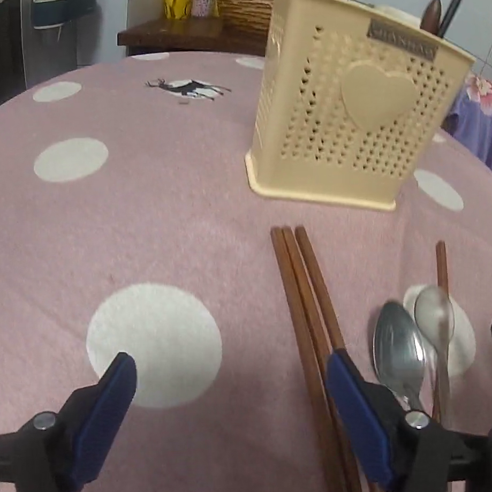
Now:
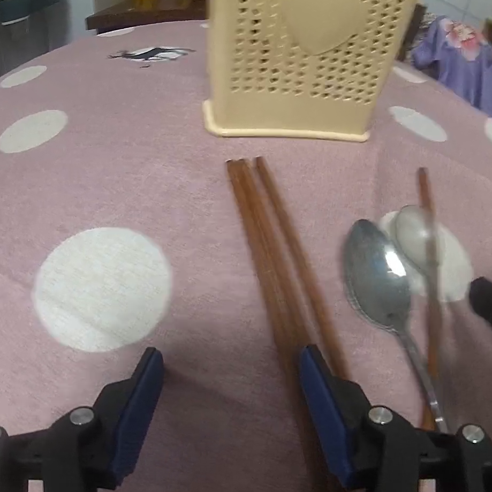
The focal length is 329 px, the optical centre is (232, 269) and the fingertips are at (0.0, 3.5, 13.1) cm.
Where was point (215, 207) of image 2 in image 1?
[261, 274]
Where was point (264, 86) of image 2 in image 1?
[310, 155]
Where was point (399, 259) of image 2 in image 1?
[417, 338]
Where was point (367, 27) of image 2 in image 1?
[413, 107]
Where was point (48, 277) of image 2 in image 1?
[100, 329]
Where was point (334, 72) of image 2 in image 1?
[376, 147]
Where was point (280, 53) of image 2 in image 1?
[331, 126]
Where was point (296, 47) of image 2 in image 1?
[347, 122]
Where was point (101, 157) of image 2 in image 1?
[148, 205]
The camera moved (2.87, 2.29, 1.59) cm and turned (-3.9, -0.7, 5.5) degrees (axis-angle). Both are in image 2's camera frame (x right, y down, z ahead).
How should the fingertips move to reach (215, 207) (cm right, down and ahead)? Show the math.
Same point in image 1: (261, 274)
Lens distortion: small
Corrected for the turn = (261, 274) rotated by (3.9, 0.7, -5.5) degrees = (264, 249)
Shift in x = 264 - 215 = 49 px
Pixels from centre = 264 - 232 = 32 px
Depth = (focal length · move right - pixels from centre · move ahead) / shift = (329 · 2.87 - 32 · 1.59) / 49 = (944.23 - 50.88) / 49 = 893.35 / 49 = 18.2 cm
Right of the camera = (x - centre x) · depth / focal length = (215 - 232) · 18.2 / 329 = -0.9 cm
Down from the camera = (y - centre y) · depth / focal length = (207 - 269) · 18.2 / 329 = -3.4 cm
Offset = (right, down, depth) - fingertips = (-0.9, -3.4, 18.2) - (0.0, 3.5, 13.1) = (-0.9, -6.9, 5.1) cm
Between the fingers? no
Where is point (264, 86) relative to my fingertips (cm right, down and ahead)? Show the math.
Same point in image 1: (310, 155)
Lens distortion: large, but it has little effect on this depth
Corrected for the turn = (310, 155) rotated by (3.9, 0.7, -5.5) degrees = (304, 121)
Shift in x = 304 - 264 = 40 px
Pixels from centre = 304 - 232 = 72 px
Depth = (focal length · move right - pixels from centre · move ahead) / shift = (329 · 2.87 - 72 · 1.59) / 40 = (944.23 - 114.48) / 40 = 829.75 / 40 = 20.7 cm
Right of the camera ≈ 2.3 cm
Down from the camera ≈ -12.9 cm
Offset = (right, down, depth) - fingertips = (2.3, -12.9, 20.7) - (0.0, 3.5, 13.1) = (2.3, -16.4, 7.6) cm
Between the fingers? no
